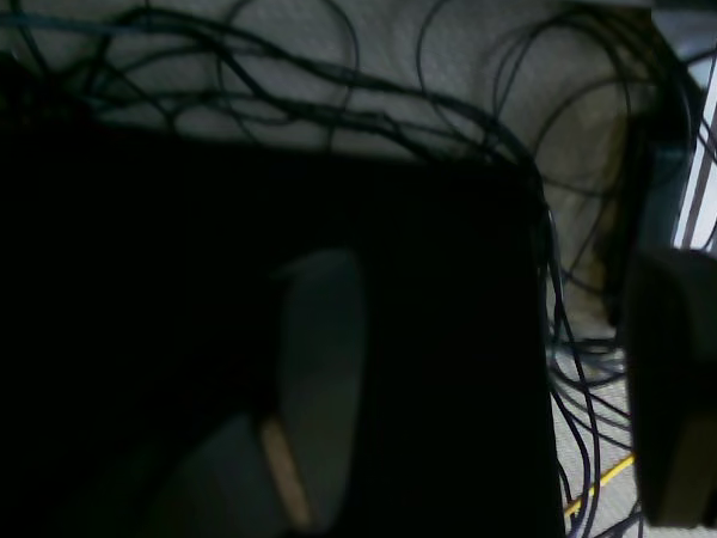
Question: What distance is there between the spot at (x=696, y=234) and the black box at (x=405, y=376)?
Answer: approx 39.6 centimeters

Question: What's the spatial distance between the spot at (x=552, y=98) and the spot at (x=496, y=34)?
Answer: It's about 7.9 centimeters.

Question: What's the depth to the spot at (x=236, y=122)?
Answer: That's 70.0 centimeters.

